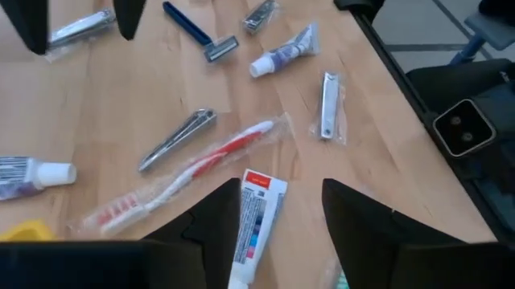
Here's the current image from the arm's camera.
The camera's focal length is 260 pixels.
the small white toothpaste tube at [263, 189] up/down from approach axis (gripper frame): 4.8 cm down
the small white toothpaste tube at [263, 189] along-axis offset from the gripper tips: 9.0 cm
